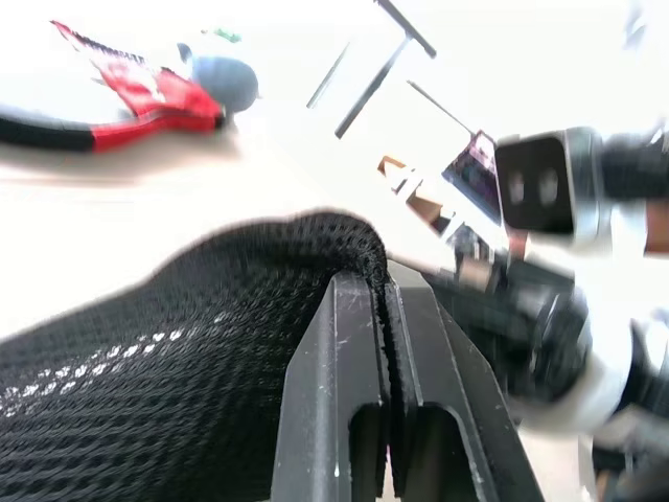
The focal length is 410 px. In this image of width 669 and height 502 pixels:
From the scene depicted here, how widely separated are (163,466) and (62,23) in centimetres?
37.9

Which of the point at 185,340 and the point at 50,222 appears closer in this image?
the point at 185,340

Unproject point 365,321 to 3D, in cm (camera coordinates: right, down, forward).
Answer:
(0.5, 1.1, 6.6)

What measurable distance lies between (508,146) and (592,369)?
87mm

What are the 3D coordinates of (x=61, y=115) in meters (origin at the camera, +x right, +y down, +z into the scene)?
(-0.166, -0.083, 0.247)

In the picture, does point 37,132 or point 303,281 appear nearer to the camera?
point 303,281

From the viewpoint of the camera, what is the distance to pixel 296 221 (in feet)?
0.326

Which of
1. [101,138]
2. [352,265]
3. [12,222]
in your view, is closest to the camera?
[352,265]

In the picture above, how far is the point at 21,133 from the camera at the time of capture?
0.749 feet

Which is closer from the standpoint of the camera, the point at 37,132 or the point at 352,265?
the point at 352,265

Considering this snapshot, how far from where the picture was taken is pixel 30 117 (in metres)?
0.230

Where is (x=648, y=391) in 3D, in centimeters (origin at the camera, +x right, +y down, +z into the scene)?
(12.0, 5.3, 15.5)

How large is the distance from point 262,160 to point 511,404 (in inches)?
13.94

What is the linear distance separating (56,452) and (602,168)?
0.169 meters

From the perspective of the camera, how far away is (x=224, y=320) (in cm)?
9.4

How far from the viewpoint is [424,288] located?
7.5 cm

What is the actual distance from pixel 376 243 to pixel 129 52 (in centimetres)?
38.8

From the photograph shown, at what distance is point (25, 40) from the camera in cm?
27.8

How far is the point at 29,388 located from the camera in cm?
9.6

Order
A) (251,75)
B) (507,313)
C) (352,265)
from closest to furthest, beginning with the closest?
(352,265) < (507,313) < (251,75)

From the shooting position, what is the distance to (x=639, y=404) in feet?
0.514

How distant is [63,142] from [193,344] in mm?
220

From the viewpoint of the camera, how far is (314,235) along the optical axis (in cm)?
9.2
